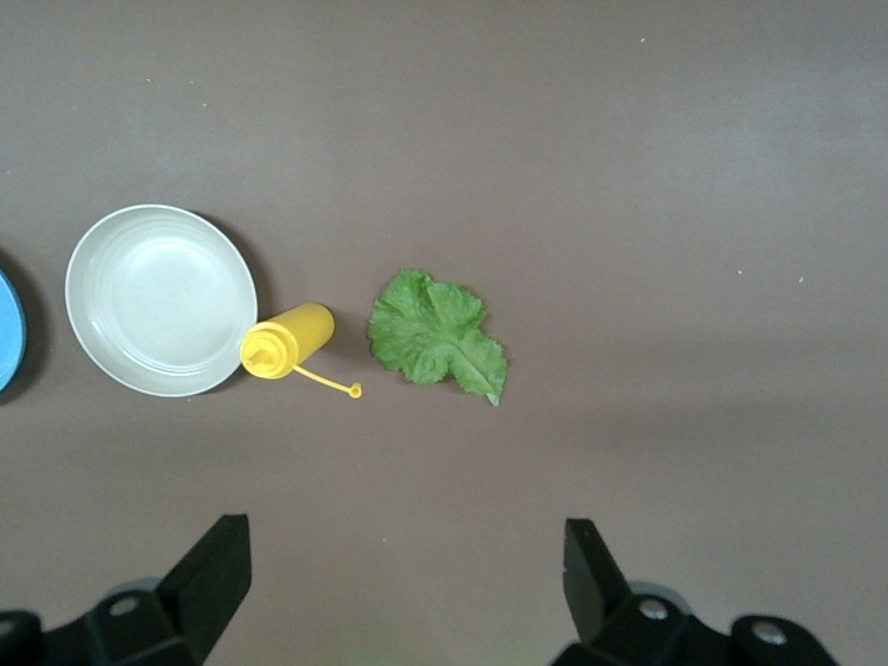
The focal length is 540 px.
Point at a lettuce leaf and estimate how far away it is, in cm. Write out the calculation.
Position in the image: (423, 332)
Endpoints: (373, 314), (502, 349)
Span in pixels = sqrt((502 - 373)**2 + (349 - 314)**2) = 134 px
Actual span ~ 14.1 cm
Distance = focal length * actual span / span in pixels = 540 * 14.1 / 134 = 56.8 cm
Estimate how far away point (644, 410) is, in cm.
58.4
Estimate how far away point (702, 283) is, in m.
0.556
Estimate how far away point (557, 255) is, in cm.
55.3
